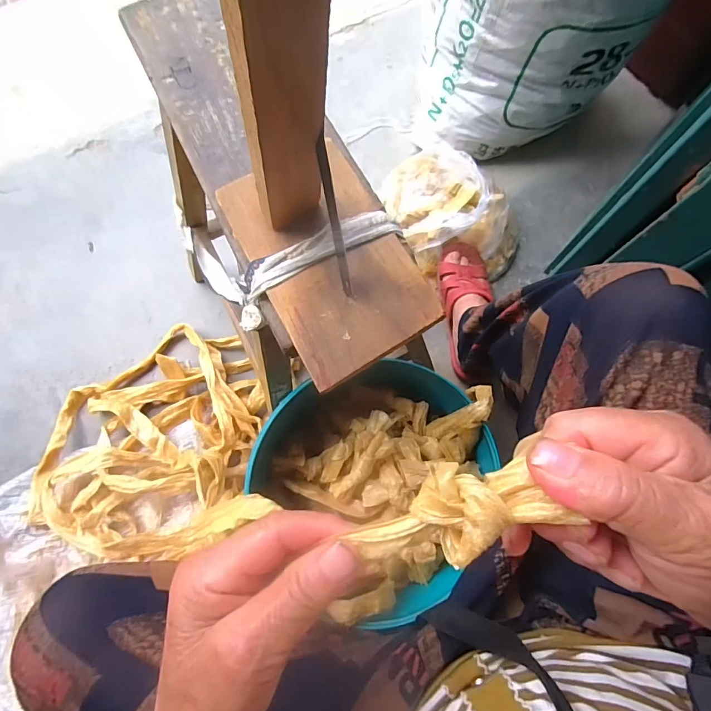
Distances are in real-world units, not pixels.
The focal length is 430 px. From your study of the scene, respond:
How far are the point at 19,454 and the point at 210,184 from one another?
628 mm

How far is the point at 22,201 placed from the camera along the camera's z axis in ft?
2.73

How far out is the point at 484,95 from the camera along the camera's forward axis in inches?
28.89

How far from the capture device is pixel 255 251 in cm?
30.6

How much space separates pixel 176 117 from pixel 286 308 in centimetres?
20.1

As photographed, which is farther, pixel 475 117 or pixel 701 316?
pixel 475 117

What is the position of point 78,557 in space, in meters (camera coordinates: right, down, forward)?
(-0.381, 0.278, 0.586)

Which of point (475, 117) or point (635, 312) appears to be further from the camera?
point (475, 117)

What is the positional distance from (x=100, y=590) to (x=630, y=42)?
974mm

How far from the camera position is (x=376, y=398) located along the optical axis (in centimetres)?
55.0

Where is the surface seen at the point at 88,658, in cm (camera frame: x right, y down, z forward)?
(-19.1, 21.6, 30.4)

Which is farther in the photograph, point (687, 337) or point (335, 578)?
point (687, 337)

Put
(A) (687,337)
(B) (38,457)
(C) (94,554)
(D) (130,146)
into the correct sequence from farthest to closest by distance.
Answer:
(D) (130,146) > (B) (38,457) > (C) (94,554) > (A) (687,337)

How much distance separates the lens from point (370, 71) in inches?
36.23

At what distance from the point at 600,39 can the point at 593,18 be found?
44mm

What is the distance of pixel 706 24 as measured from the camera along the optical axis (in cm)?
80.4

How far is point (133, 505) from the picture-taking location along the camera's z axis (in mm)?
610

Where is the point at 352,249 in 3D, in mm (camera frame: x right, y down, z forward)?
(-2, -76, 305)

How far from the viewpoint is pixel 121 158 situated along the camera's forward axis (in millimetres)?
847

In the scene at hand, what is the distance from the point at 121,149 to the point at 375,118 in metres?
0.52

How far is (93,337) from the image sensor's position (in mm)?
751

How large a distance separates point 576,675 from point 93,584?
0.36 meters

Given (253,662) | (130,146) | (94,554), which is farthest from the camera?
(130,146)
